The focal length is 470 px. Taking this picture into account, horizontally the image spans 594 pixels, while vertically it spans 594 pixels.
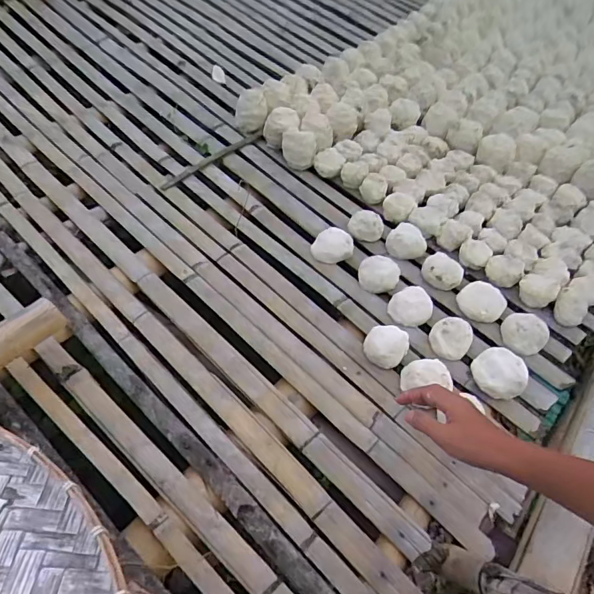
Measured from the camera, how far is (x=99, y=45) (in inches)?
53.60

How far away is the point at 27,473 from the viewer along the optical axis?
20.13 inches

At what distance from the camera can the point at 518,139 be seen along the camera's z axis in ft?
3.727

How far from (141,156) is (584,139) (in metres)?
1.085

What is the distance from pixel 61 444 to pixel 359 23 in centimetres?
152.5

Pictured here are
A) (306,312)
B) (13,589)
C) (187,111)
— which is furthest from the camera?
(187,111)

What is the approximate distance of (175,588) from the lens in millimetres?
612

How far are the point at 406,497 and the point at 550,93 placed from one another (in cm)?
118.3

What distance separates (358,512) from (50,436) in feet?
1.553

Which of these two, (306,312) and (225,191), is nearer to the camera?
(306,312)

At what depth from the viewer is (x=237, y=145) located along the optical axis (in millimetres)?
1144

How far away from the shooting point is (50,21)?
1393 mm

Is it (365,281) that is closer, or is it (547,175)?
(365,281)

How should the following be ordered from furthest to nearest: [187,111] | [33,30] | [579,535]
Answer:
[33,30] → [187,111] → [579,535]

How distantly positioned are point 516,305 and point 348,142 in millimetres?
539

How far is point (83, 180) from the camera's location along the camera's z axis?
105.3 centimetres

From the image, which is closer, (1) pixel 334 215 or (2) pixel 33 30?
(1) pixel 334 215

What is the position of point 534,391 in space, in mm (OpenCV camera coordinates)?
(404, 160, 801)

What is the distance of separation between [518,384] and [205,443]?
51.4 centimetres

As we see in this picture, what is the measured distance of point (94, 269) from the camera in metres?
0.915

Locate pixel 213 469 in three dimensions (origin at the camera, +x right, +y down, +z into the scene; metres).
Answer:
(-0.124, 0.257, 0.704)

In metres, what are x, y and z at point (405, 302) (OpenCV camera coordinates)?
(0.200, 0.009, 0.869)

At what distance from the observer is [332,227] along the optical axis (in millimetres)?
970
